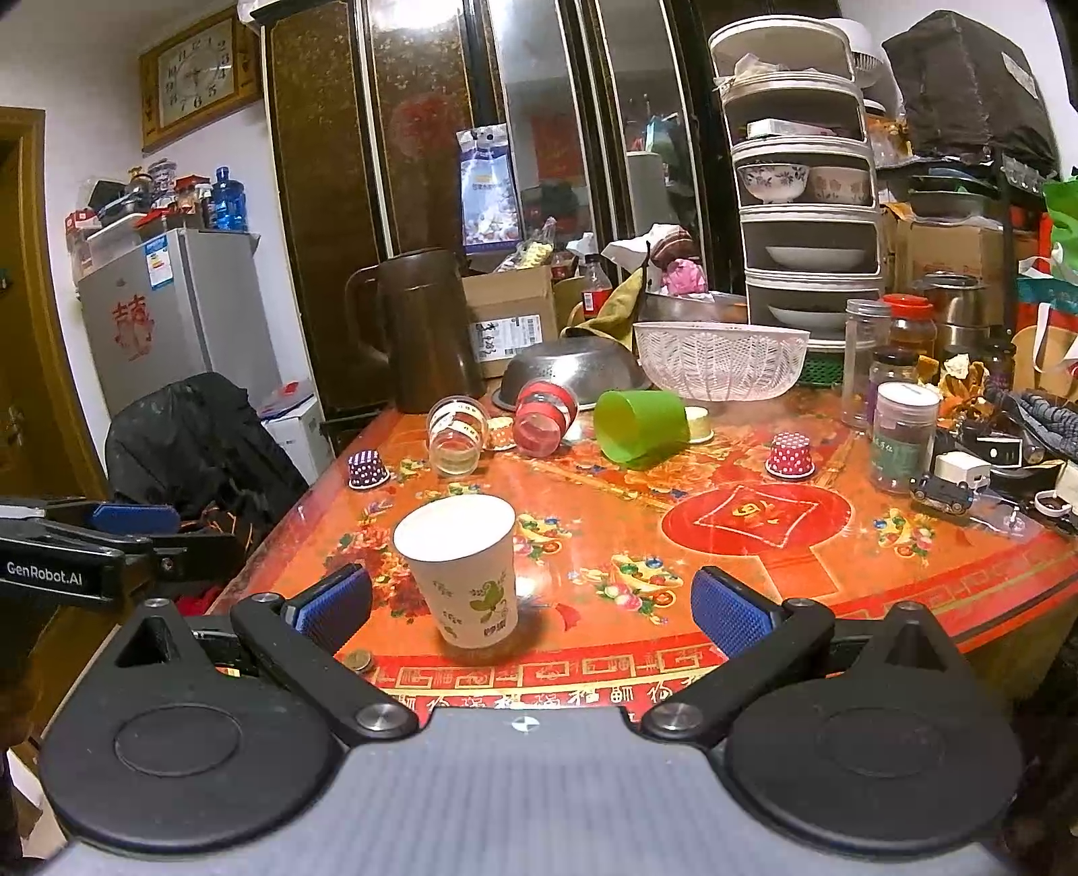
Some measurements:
For a vector drawn from the white paper cup at (455, 542) to the green cup at (641, 427) in image coordinates, does its horizontal component point left or right?
right

With focus locked on the green cup at (641, 427), does the white paper cup at (455, 542) sit behind the focus or in front of the focus?
in front of the focus

Which side of the white paper cup at (455, 542) is the inner side, facing the green cup at (641, 427), in the image, left or right?
right

